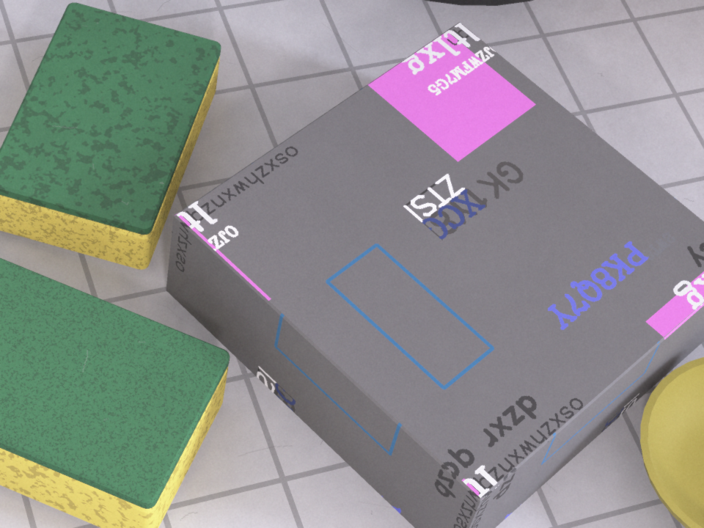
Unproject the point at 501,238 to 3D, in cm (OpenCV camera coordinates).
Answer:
(5.8, -1.0, 70.3)

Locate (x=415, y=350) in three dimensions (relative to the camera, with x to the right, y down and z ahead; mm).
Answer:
(23, 32, 668)

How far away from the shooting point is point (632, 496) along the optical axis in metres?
0.70

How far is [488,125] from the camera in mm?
736

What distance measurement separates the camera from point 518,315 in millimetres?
683

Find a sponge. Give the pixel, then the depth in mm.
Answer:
(105, 135), 732 mm

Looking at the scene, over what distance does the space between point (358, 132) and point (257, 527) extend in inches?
6.40

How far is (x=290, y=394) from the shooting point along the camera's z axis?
27.50 inches

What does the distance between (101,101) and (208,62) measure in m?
0.05

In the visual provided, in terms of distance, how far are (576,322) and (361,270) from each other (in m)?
0.08

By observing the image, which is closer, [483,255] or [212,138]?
[483,255]

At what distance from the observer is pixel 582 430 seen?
2.253 feet

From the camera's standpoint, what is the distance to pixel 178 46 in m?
0.77

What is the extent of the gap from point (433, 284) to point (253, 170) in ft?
0.28

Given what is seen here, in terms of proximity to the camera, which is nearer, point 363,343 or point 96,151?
point 363,343

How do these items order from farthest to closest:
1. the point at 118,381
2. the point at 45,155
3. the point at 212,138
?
the point at 212,138 → the point at 45,155 → the point at 118,381

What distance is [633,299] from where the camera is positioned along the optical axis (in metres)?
0.69

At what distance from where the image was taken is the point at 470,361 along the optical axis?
668mm
